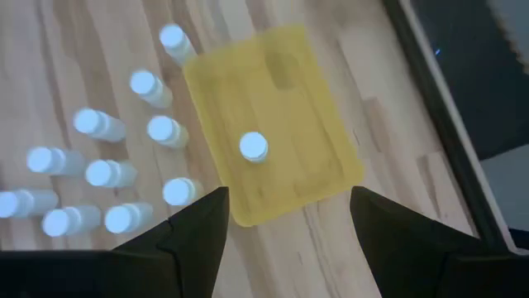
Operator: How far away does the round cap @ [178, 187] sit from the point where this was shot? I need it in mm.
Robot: 359 mm
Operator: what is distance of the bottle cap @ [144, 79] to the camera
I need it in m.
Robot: 0.381 m
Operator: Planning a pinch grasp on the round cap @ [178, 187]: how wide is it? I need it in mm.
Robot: 41 mm
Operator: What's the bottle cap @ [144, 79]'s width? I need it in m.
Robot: 0.039 m
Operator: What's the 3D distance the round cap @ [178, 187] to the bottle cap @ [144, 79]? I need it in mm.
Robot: 162 mm
